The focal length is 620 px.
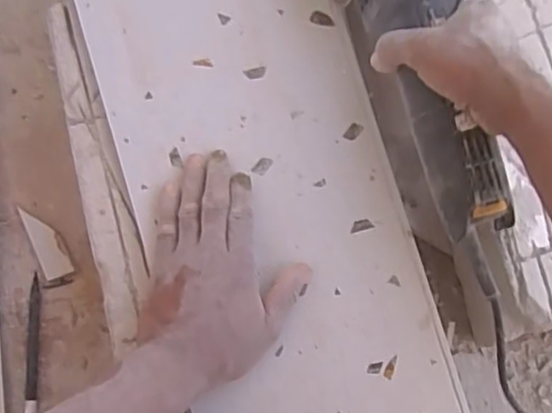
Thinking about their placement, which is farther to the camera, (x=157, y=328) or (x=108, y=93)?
(x=108, y=93)

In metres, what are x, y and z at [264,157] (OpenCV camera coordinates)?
(-0.008, -0.037, 0.496)

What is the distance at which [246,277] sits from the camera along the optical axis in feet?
1.433

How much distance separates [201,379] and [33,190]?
26.7 cm

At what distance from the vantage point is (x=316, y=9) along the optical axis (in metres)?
0.528

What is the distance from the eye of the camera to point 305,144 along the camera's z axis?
502mm

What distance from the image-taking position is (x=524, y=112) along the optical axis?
39.3 centimetres

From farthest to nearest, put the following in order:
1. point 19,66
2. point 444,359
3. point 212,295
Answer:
point 19,66 > point 444,359 > point 212,295

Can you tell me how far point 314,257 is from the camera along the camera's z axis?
1.581 feet

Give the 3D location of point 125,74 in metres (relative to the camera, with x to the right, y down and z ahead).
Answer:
(-0.116, -0.100, 0.502)

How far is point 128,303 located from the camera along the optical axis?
1.545ft

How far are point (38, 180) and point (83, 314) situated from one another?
128mm

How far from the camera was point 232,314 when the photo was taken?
0.426m

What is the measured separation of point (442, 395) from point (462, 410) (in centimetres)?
2.0

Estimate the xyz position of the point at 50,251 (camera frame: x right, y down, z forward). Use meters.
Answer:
(-0.201, 0.043, 0.564)

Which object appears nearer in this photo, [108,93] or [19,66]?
[108,93]

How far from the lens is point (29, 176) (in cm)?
57.6

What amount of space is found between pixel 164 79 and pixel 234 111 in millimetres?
60

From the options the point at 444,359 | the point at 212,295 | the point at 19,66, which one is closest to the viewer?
the point at 212,295

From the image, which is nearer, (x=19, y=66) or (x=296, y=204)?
(x=296, y=204)

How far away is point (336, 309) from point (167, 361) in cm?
14.0

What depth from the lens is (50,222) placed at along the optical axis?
0.571 metres

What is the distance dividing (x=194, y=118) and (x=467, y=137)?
8.22 inches
